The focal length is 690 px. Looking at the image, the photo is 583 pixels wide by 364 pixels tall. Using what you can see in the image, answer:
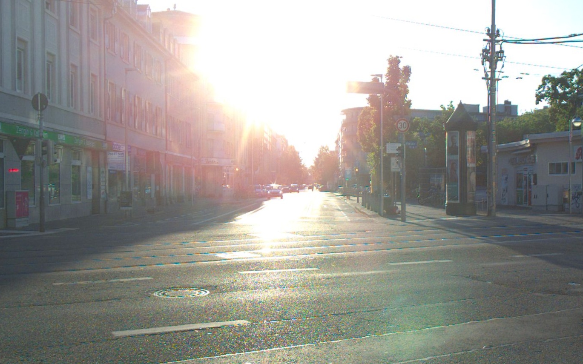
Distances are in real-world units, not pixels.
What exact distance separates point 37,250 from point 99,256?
2707 millimetres

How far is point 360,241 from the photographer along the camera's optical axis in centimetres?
1758

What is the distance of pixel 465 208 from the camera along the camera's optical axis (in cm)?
3340

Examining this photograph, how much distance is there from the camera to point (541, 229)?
69.0 ft

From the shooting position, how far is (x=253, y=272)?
38.4 ft

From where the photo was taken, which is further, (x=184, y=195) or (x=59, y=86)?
(x=184, y=195)

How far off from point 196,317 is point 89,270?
492cm

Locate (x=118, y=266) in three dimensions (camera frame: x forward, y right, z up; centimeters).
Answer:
(1314, -323, -151)

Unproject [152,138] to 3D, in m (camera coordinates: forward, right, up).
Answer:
(49.23, -9.73, 2.89)

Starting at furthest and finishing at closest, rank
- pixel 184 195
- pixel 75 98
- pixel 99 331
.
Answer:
pixel 184 195
pixel 75 98
pixel 99 331

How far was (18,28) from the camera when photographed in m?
27.6

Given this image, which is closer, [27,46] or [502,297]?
[502,297]

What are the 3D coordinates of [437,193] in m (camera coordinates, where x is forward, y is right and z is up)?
(46.65, 10.03, -0.77)

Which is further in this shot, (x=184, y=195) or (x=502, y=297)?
(x=184, y=195)

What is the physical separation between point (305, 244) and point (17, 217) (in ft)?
46.8

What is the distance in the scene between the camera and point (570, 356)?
6067 mm

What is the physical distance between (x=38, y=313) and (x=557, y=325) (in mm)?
5944

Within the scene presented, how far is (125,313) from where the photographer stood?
8160 mm

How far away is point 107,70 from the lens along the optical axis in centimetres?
3894

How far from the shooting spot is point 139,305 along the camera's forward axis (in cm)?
866

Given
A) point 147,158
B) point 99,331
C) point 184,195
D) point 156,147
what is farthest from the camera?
point 184,195

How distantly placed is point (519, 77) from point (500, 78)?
1.30 m

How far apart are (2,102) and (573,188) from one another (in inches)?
997
